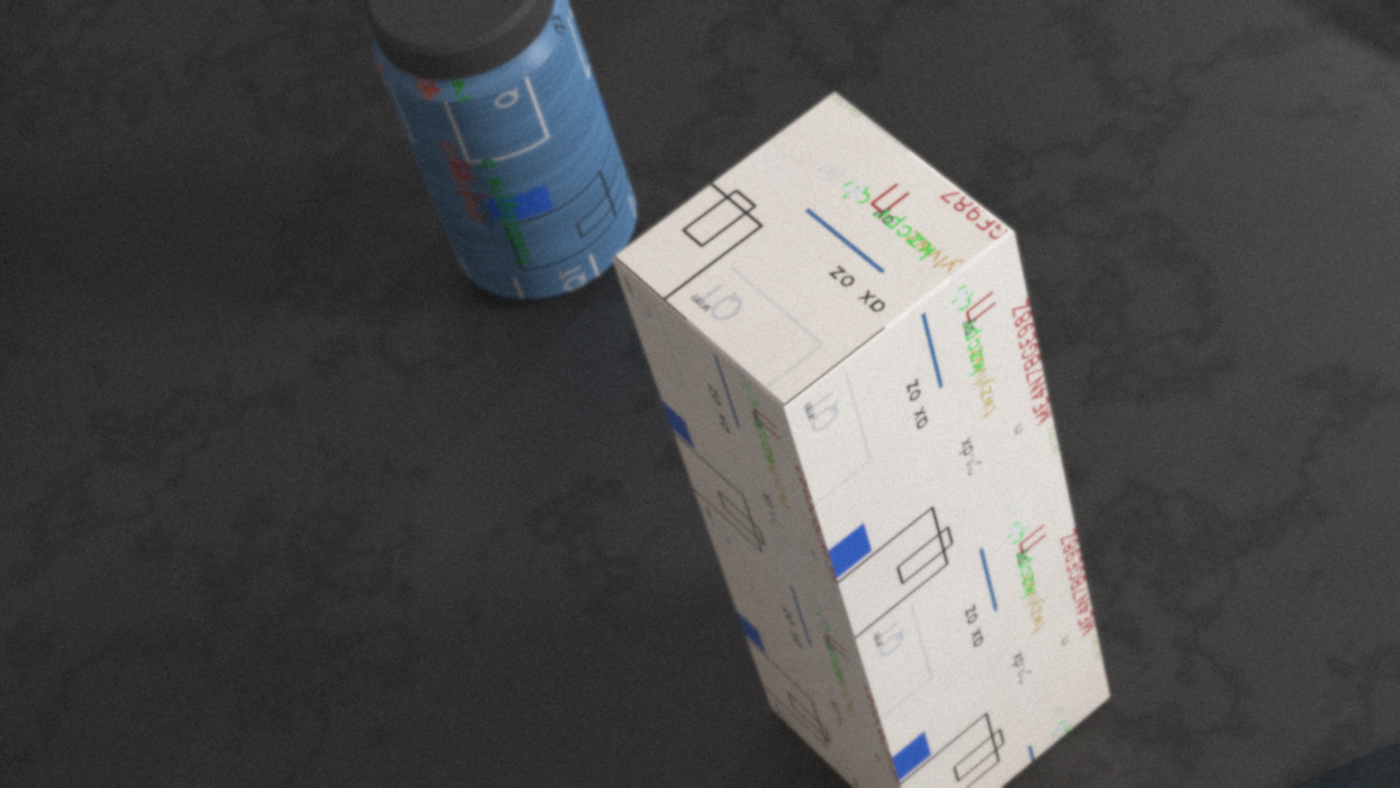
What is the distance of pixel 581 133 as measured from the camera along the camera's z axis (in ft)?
3.401

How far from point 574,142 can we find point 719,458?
8.55 inches

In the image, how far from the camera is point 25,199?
1.160 m

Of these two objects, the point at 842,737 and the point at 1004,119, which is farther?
the point at 1004,119

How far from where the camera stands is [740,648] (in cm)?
98.5

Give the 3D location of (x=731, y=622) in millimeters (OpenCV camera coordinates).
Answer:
(9, 68, 992)

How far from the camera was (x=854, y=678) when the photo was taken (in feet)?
2.859

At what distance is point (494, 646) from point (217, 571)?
9.9cm

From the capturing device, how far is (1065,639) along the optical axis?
0.914 meters

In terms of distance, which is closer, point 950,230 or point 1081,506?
point 950,230

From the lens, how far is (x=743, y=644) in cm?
98.6

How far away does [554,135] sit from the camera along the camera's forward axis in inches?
40.41

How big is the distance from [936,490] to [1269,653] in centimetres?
16.3

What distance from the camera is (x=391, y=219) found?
1.119 meters

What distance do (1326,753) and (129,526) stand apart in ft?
1.258

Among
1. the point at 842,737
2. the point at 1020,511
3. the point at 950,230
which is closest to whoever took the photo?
the point at 950,230

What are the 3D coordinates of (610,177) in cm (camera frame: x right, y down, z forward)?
(-2.8, -6.9, 106.2)

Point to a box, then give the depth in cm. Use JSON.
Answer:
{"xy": [873, 454], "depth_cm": 80.4}
